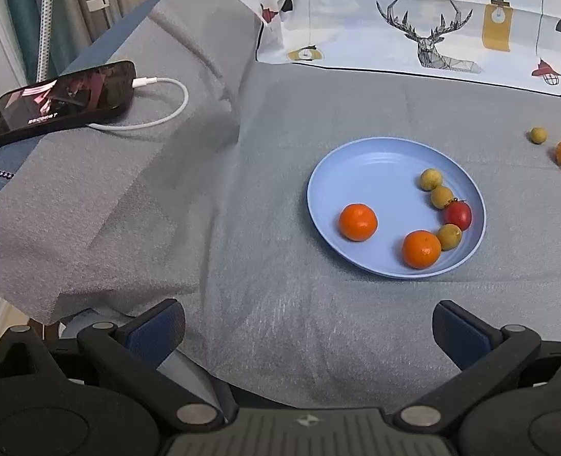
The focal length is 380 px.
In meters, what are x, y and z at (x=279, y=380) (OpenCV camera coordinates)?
(-0.002, 0.132, 0.311)

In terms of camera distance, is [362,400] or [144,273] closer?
[144,273]

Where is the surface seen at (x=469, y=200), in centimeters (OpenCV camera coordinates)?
(21.1, -2.9, 38.9)

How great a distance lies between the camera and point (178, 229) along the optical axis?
0.329 m

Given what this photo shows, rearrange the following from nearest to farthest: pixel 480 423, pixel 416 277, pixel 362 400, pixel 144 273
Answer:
1. pixel 480 423
2. pixel 144 273
3. pixel 362 400
4. pixel 416 277

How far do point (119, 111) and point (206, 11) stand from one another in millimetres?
219

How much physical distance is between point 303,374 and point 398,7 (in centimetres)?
65.8

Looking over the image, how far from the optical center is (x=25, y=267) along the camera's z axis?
221 millimetres

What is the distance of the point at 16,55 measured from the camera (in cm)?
74.3

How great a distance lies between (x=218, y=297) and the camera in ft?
1.178

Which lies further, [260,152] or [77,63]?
[260,152]

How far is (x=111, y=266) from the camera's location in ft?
0.812

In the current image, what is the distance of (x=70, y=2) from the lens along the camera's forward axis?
66.9 centimetres

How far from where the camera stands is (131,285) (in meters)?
0.259

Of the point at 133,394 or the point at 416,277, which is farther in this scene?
the point at 416,277

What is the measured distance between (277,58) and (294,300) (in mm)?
446

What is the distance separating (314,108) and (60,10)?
2.159 feet

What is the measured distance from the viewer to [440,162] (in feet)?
1.391

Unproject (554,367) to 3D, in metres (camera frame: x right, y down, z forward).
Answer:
(0.069, 0.037, 0.075)

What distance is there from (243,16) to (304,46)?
7.68 inches

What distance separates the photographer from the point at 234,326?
1.114ft

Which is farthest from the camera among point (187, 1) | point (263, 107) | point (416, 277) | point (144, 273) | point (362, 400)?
point (263, 107)

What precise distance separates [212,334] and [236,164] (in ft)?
0.727
